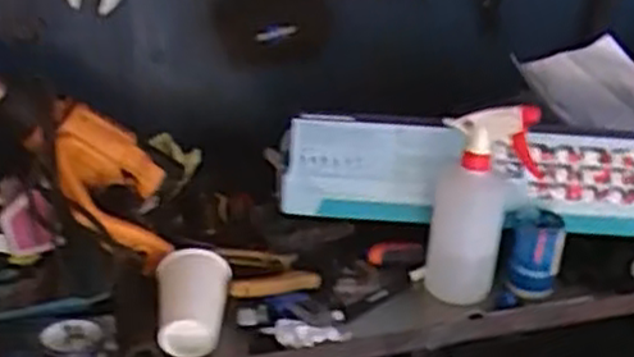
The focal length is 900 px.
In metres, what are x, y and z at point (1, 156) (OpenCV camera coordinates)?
(-0.356, -0.024, 1.043)

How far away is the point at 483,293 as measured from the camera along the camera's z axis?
940 millimetres

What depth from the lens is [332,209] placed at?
996 millimetres

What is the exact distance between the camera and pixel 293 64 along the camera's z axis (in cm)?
114.1

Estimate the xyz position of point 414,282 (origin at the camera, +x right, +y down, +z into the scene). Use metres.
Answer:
(0.106, 0.113, 0.978)

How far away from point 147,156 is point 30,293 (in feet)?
0.646

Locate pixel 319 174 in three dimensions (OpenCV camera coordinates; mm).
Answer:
(3, -4, 985)

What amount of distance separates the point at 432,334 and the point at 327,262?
0.155 m

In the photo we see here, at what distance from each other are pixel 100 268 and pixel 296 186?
0.733 ft

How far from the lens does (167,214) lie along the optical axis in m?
1.072

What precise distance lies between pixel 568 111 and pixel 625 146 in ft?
0.594

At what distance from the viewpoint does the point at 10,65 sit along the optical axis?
102.5 cm

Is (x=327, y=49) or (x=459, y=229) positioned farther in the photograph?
(x=327, y=49)

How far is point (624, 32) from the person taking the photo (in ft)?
4.096

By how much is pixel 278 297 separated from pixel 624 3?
0.677 meters

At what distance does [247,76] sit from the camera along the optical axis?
1135 millimetres

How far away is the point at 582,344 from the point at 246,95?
51.4 cm

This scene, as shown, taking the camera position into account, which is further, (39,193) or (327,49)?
(327,49)

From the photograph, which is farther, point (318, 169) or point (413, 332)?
point (318, 169)

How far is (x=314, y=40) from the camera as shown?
112.1cm

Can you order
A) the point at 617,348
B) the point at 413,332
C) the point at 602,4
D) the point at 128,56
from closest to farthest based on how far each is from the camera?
1. the point at 413,332
2. the point at 617,348
3. the point at 128,56
4. the point at 602,4

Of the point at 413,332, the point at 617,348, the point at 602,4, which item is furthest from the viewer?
the point at 602,4

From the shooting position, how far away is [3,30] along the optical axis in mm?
1065
